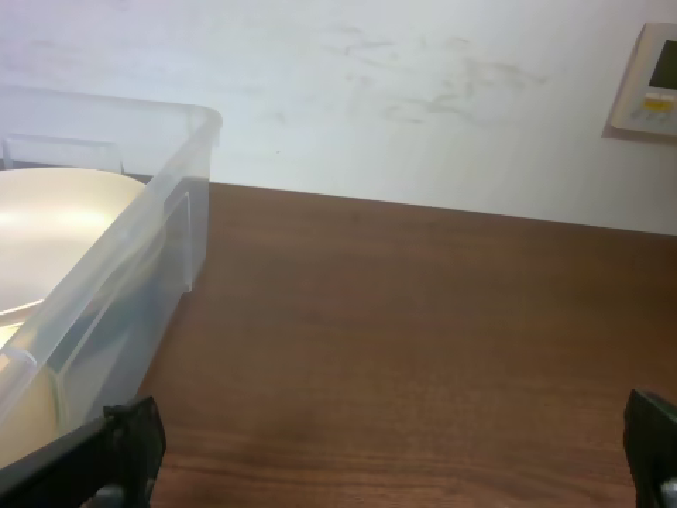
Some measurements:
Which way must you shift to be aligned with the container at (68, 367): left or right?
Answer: Left
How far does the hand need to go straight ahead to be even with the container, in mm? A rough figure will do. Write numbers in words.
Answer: Eighty-three millimetres
